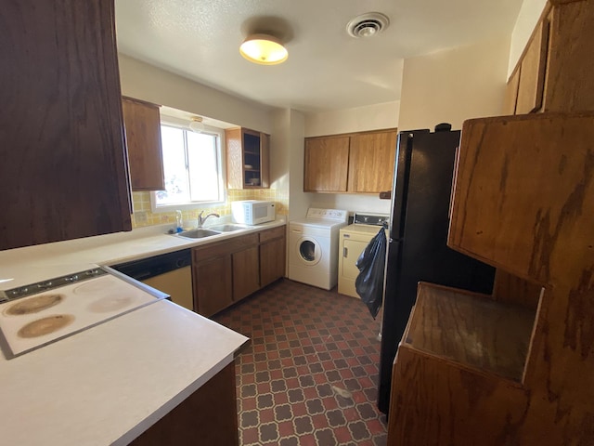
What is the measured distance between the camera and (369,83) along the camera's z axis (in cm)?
240

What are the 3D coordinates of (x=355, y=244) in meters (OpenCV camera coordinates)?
(0.73, 0.28, 3.03)

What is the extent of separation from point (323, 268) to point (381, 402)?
1.80 m

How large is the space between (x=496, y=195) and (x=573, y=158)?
16cm

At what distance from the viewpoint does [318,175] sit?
355 centimetres

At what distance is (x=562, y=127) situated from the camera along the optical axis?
22.5 inches

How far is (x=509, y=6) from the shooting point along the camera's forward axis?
135cm

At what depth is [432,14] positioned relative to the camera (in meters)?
1.41

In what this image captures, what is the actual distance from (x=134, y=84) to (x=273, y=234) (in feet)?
6.89

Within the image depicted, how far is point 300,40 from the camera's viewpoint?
168 cm

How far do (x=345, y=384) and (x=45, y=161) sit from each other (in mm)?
2016

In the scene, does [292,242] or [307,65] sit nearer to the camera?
[307,65]

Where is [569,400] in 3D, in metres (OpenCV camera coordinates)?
(0.72, 0.47, 0.63)

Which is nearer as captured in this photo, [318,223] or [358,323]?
[358,323]

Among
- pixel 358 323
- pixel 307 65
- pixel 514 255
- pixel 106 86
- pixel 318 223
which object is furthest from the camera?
pixel 318 223

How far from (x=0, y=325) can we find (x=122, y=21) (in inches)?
68.8

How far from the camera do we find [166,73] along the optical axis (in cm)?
221

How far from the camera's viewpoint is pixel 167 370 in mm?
701

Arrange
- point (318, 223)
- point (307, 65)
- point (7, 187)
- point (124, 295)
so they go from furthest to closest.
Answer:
1. point (318, 223)
2. point (307, 65)
3. point (124, 295)
4. point (7, 187)

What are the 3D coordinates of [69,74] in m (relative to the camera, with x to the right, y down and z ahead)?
(-0.46, -0.30, 0.49)

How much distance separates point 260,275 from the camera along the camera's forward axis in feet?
10.2

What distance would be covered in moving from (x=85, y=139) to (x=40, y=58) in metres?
0.15
